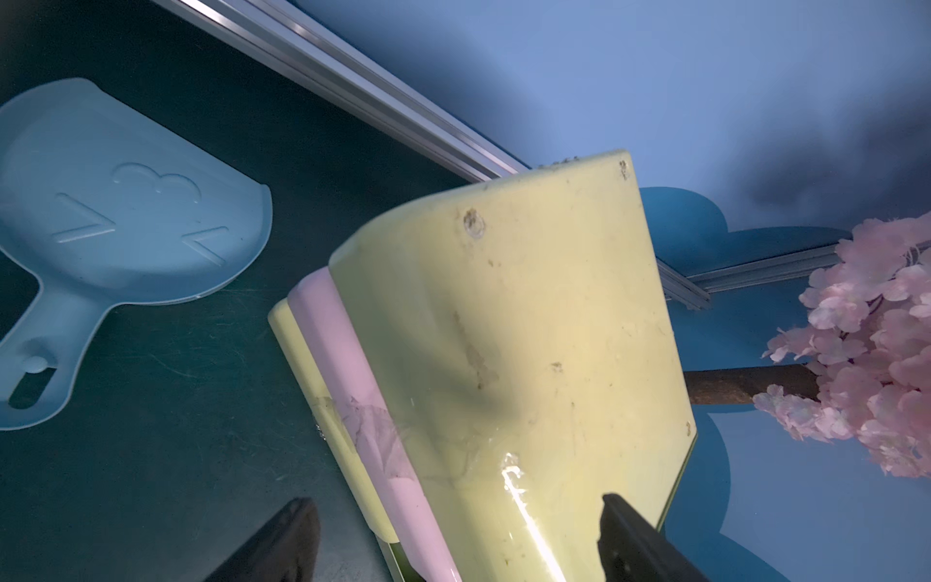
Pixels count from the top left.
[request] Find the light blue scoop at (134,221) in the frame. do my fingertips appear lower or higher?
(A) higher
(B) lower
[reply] B
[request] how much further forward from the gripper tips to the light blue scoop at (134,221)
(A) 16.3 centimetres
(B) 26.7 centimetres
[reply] A
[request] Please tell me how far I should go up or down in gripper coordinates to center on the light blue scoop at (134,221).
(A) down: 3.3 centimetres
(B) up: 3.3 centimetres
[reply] B
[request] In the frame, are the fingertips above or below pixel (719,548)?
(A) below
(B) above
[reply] B
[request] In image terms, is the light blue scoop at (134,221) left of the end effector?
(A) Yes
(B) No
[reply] A
